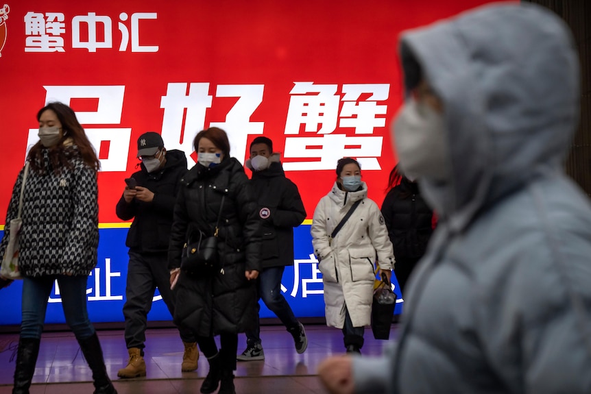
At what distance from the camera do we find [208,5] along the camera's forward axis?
9664 millimetres

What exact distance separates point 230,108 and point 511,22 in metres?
8.44

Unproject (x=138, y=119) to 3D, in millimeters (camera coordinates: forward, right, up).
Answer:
(9477, -1834, 903)

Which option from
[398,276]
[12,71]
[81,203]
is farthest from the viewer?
[12,71]

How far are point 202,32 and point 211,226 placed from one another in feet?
15.3

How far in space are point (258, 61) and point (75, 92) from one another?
7.10 feet

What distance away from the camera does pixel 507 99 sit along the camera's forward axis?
48.0 inches

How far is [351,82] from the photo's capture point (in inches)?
385

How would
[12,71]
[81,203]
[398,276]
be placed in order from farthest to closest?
[12,71]
[398,276]
[81,203]

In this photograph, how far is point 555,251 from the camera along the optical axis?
1145mm

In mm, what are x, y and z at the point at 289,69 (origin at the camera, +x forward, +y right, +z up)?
(9719, -70, 1524)

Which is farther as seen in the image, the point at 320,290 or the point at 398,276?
the point at 320,290

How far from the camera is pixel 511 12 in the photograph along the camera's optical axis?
130 centimetres

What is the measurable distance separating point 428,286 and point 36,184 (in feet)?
13.9

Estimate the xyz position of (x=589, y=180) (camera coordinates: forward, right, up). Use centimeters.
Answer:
(770, 278, 16)

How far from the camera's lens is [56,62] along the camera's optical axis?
9.43 metres

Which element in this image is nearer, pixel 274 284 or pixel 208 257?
pixel 208 257

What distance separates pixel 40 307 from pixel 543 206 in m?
4.37

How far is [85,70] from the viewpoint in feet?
31.0

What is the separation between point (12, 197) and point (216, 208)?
133cm

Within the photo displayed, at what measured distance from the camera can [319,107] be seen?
9.70 m

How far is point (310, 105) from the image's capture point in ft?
31.8
